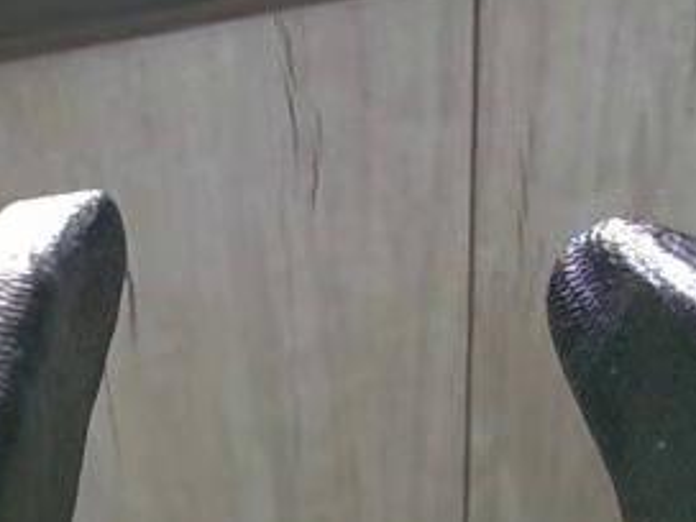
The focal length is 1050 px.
### How far from the camera would you say point column 472, row 300 is? [cm] Number only.
68.5

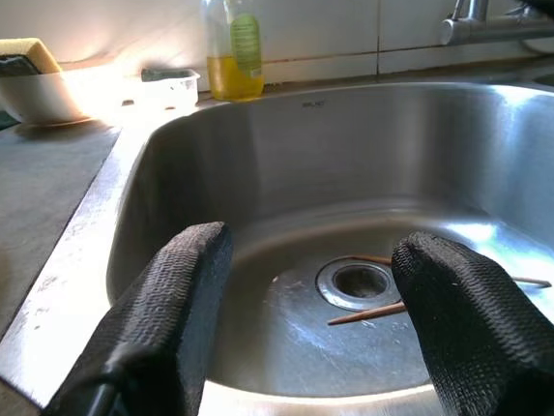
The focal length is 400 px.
### How far from the camera would you say the drain at column 359, row 282 is? [cm] Number only.
49.1

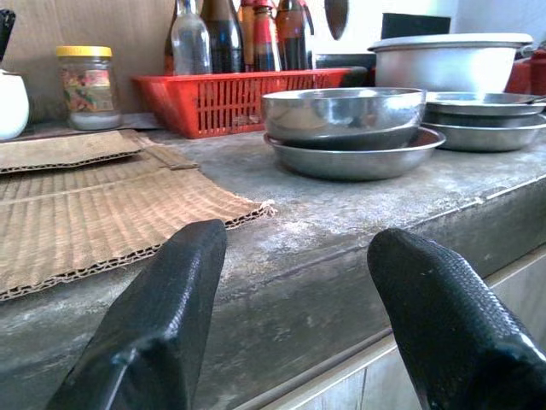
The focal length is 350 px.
### How far from the camera would you say the steel bowl at column 341, row 116 is? [cm] Number only.
26.3

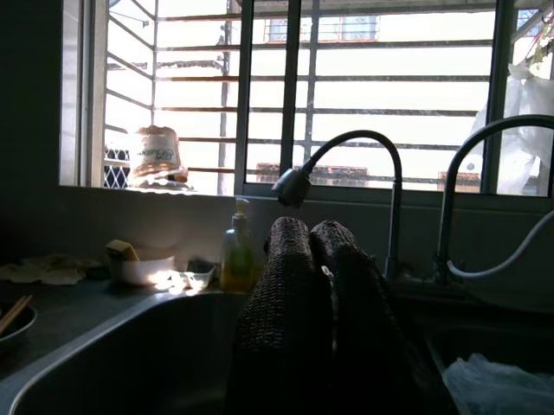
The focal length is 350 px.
### How far from the camera would you say the tap at column 396, row 199 is? [cm] Number only.
57.8

